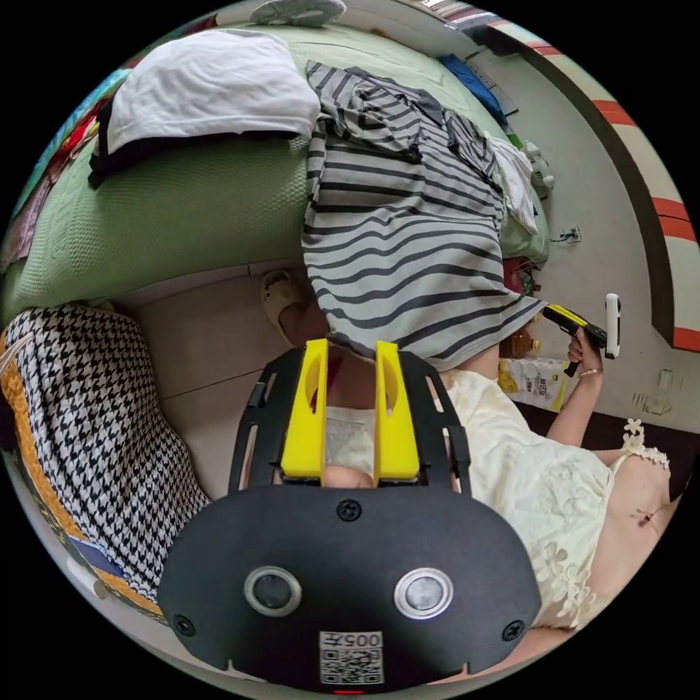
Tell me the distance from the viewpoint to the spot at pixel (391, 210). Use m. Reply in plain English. Relative to the camera, the spot at pixel (391, 210) sits at a depth of 0.319 metres.
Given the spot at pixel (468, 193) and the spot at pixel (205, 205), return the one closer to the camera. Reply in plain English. Of the two, the spot at pixel (468, 193) and the spot at pixel (205, 205), the one nearest the camera is the spot at pixel (205, 205).
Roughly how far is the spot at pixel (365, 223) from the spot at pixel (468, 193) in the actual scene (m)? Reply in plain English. Between the spot at pixel (365, 223) and the spot at pixel (468, 193), the distance is 0.337 metres.
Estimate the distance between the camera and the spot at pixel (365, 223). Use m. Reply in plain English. The photo places the spot at pixel (365, 223) at a depth of 0.312 metres.
